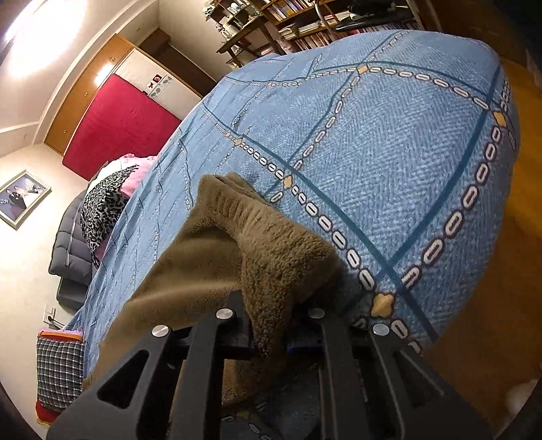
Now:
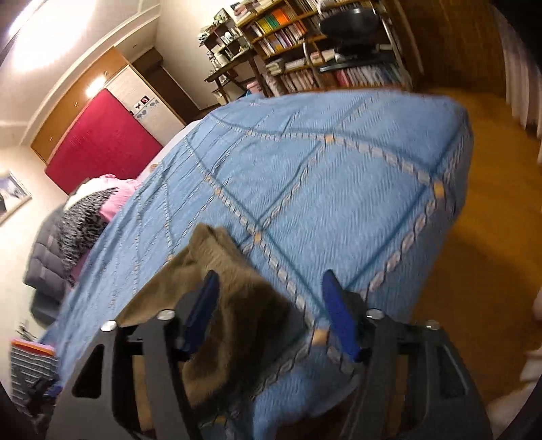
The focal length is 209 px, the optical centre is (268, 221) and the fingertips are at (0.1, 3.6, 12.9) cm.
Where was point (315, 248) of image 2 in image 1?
[366, 185]
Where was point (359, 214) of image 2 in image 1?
[416, 139]
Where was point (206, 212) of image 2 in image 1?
[227, 164]
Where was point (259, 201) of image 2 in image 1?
[287, 142]
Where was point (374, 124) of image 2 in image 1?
[412, 52]
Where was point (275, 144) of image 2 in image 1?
[299, 87]
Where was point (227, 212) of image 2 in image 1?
[250, 160]
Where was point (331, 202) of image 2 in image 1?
[378, 130]
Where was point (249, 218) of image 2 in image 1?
[277, 162]
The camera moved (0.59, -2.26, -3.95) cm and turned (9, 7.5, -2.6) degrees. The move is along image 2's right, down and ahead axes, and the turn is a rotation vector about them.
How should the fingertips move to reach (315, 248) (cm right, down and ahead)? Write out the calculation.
In image 1: (366, 185)
Lens distortion: too large to triangulate
Depth by eye: about 16.0 cm
Right of the camera = (x - centre x) * depth / focal length = (315 - 268) * 16.0 / 209 = 3.6 cm
Down from the camera = (y - centre y) * depth / focal length = (248 - 221) * 16.0 / 209 = 2.1 cm
Offset = (right, down, depth) - fingertips = (3.6, 2.1, 16.0) - (0.1, 3.6, 12.9) = (3.5, -1.5, 3.1) cm
Is that point where the fingertips would close? no
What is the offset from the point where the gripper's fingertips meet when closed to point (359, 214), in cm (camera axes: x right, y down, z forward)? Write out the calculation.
In image 1: (416, 139)
Lens distortion: too large to triangulate
Depth by eye: about 14.7 cm
Right of the camera: about 6.9 cm
Down from the camera: about -0.6 cm
Offset = (right, down, depth) - fingertips = (6.9, -0.6, 14.7) - (0.1, 3.6, 12.9) = (6.8, -4.2, 1.8) cm
Is that point where the fingertips would close? no
